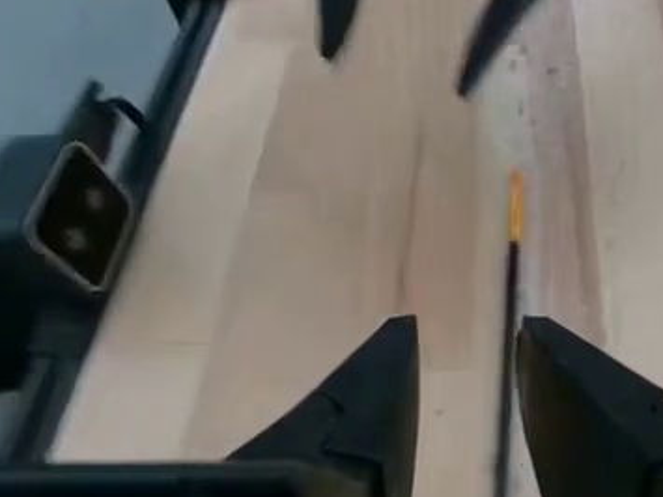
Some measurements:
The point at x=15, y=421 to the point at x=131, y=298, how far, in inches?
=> 2 inches
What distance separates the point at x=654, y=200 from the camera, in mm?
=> 226 millimeters
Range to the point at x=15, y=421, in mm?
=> 231 millimeters
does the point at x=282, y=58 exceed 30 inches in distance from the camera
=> No
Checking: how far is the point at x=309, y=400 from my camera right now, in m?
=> 0.07 meters
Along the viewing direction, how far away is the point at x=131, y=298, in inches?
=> 10 inches
